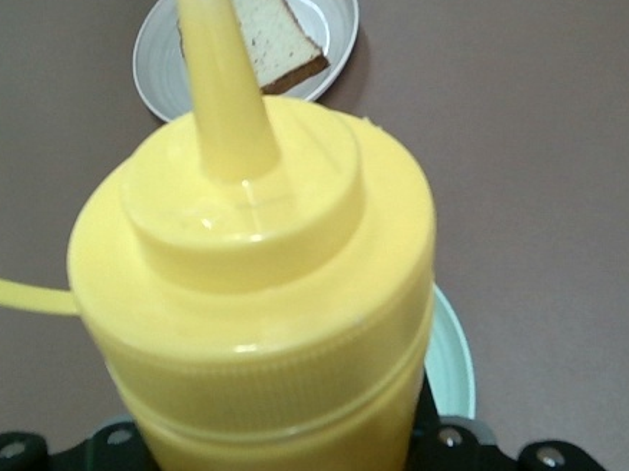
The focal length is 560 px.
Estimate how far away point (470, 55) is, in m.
0.437
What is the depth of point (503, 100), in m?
0.412
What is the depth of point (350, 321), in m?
0.075
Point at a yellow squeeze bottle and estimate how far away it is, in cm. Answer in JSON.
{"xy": [251, 278], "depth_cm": 7.6}
